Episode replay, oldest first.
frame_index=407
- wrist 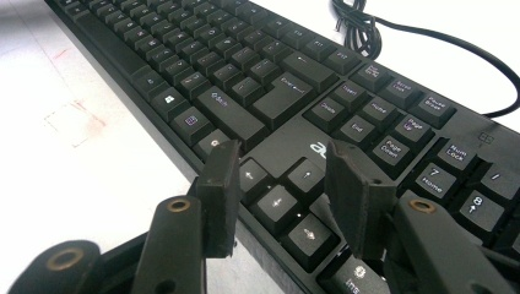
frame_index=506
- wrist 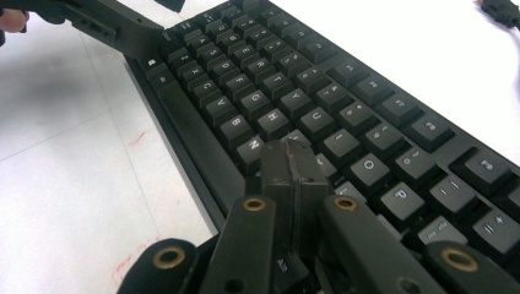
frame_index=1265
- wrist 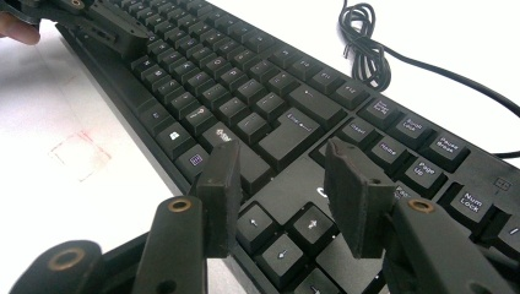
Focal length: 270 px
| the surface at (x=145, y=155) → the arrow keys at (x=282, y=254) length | 11.3 centimeters |
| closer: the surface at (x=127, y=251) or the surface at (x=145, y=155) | the surface at (x=127, y=251) |
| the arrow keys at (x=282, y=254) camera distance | 11.3 centimeters |
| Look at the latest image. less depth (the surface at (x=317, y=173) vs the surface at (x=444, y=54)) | the surface at (x=317, y=173) |
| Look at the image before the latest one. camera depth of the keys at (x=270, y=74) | 17.1 centimeters |
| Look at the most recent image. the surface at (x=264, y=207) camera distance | 12.9 centimeters |
